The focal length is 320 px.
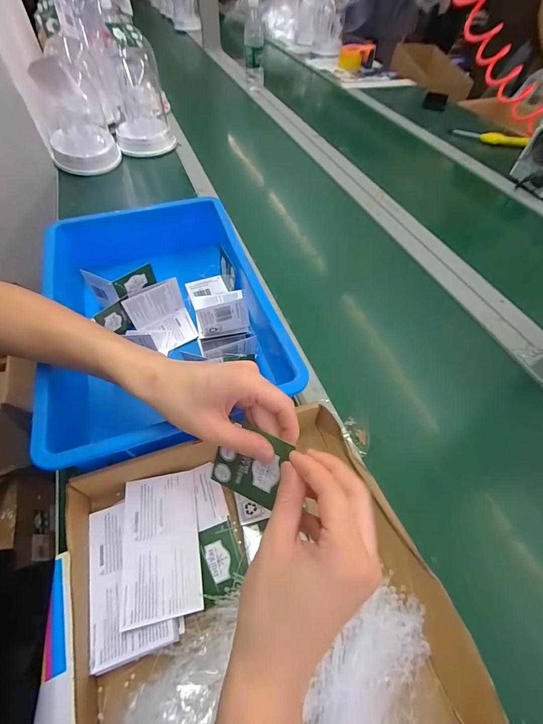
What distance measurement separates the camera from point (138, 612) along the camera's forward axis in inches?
10.99

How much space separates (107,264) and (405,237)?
576mm

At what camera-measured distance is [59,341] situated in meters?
0.302

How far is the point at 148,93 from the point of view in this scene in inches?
33.51

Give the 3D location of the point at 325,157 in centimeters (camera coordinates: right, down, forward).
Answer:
(16.0, -61.1, 95.9)

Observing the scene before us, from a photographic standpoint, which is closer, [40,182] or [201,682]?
[201,682]

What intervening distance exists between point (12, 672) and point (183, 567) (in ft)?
0.697

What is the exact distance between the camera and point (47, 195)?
2.581ft

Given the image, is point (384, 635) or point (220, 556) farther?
point (220, 556)

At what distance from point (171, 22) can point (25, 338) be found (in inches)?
103.12

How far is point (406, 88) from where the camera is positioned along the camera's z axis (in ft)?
4.079

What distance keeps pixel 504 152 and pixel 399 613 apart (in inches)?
46.86

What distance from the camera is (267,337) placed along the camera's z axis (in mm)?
480

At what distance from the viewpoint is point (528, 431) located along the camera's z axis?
0.756m

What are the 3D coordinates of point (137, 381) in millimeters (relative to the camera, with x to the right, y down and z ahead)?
(-116, 17, 278)

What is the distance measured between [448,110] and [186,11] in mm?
1724

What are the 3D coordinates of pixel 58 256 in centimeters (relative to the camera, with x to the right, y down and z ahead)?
(-34.4, -17.0, 51.8)

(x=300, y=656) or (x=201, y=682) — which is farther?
(x=201, y=682)

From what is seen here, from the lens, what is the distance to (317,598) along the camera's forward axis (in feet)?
0.591

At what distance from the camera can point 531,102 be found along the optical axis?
3.933ft

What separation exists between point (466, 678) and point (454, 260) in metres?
0.615

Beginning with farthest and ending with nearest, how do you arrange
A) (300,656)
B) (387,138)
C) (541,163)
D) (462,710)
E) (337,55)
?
(337,55) > (387,138) > (541,163) > (462,710) > (300,656)

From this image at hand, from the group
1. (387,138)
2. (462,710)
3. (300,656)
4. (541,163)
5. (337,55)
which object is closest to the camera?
(300,656)
